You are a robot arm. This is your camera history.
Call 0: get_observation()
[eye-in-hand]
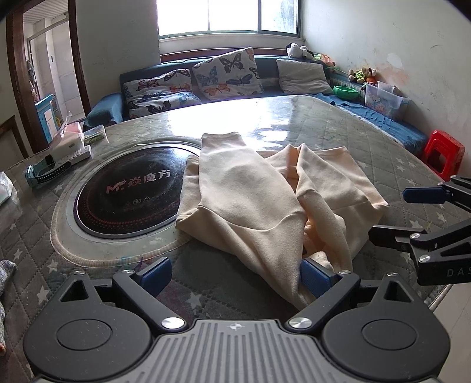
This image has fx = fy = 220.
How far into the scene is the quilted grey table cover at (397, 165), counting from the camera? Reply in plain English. Measured from the camera, the quilted grey table cover at (397, 165) is 0.364 m away.
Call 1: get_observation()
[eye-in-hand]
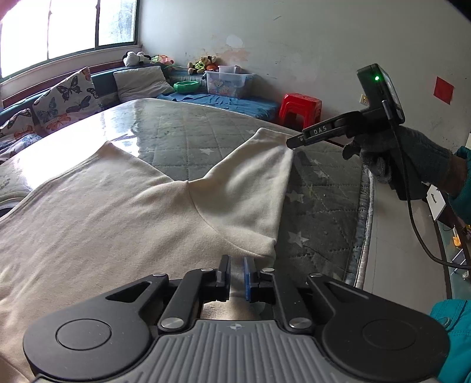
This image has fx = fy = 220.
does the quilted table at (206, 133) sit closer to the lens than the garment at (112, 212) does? No
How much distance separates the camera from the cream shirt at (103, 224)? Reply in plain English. The cream shirt at (103, 224) sits 0.195 m from the camera.
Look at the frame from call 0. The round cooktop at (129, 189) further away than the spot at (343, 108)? No
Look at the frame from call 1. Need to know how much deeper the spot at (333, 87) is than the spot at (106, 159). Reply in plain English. Behind the spot at (106, 159), at a greater camera distance, sits the spot at (333, 87), by 1.287 m.
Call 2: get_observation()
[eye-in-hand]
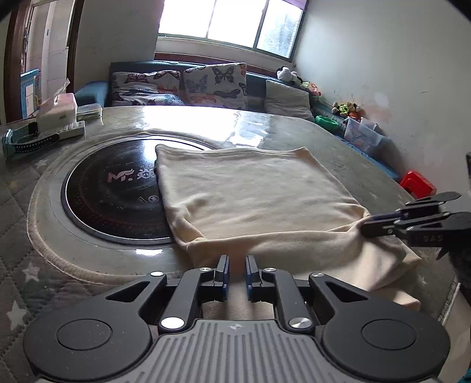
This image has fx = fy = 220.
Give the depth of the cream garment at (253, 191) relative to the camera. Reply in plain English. The camera is separated from the cream garment at (253, 191) by 0.283 m.
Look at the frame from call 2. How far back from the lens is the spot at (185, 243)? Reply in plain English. The spot at (185, 243) appears at a camera distance of 0.190 m.
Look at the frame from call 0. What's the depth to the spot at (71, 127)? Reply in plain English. The camera is separated from the spot at (71, 127) by 0.444 m.
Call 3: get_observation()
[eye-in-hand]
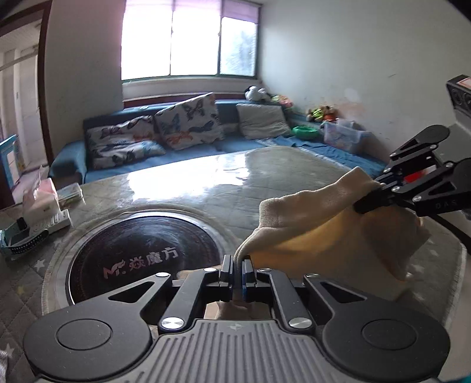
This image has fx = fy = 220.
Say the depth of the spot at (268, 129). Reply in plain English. The camera sees the spot at (268, 129) at a depth of 2.251 m.
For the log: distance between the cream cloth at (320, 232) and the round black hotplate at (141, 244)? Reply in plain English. The cream cloth at (320, 232) and the round black hotplate at (141, 244) are 0.260 m apart.
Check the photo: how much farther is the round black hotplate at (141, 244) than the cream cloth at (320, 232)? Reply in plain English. From the viewpoint, the round black hotplate at (141, 244) is farther than the cream cloth at (320, 232) by approximately 0.122 m.
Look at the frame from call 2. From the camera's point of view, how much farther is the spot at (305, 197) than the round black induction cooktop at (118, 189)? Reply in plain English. Compared with the round black induction cooktop at (118, 189), the spot at (305, 197) is farther from the lens by 0.062 m.
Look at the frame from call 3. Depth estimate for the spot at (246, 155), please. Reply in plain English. Judging by eye, the spot at (246, 155) is 0.687 m from the camera.
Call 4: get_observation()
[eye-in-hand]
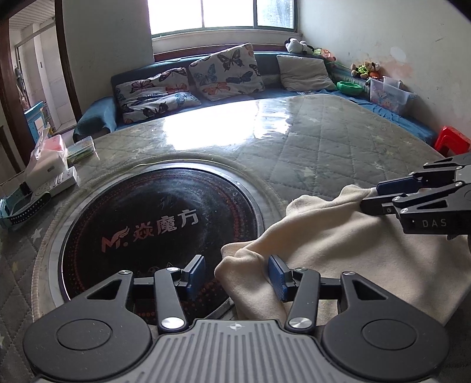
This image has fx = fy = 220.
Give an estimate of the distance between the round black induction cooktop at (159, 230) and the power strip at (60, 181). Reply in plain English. Taking depth into account, the round black induction cooktop at (159, 230) and the power strip at (60, 181) are 0.228 m apart.
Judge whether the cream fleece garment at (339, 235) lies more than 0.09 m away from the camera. Yes
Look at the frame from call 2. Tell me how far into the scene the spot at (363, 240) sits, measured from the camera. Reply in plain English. The z-distance from the camera to the spot at (363, 240) is 0.227 m.
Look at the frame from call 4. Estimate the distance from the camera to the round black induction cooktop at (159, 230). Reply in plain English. The round black induction cooktop at (159, 230) has a depth from the camera of 0.224 m.
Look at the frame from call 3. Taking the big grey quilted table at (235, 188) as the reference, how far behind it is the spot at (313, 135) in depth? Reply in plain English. Relative to the camera, the spot at (313, 135) is deeper than the big grey quilted table at (235, 188) by 1.683 m.
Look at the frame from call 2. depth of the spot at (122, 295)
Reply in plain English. The range from the camera to the spot at (122, 295) is 0.075 m.
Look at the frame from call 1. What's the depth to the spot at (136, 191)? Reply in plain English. The depth of the spot at (136, 191) is 0.238 m.
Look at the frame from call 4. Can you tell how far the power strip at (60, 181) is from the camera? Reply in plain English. The power strip at (60, 181) lies at roughly 0.276 m from the camera.
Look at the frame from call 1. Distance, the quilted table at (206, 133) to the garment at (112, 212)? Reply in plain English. The estimated distance from the garment at (112, 212) to the quilted table at (206, 133) is 0.250 m.
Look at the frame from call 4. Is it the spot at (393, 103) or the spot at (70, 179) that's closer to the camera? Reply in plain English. Of the spot at (393, 103) and the spot at (70, 179), the shallower in depth is the spot at (70, 179).
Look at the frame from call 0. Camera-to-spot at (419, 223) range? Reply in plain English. In camera coordinates, the spot at (419, 223) has a depth of 0.250 m.
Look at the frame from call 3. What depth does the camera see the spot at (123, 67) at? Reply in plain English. From where the picture was taken, the spot at (123, 67) is about 2.039 m away.
